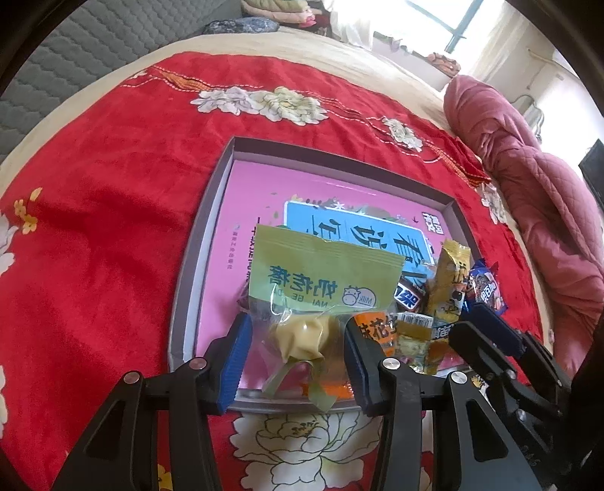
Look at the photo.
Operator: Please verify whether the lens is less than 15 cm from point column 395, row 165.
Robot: no
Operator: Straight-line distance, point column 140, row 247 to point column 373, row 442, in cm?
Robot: 22.8
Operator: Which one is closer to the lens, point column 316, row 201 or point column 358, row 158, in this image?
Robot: point column 316, row 201
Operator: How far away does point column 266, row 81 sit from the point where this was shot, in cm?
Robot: 33.4
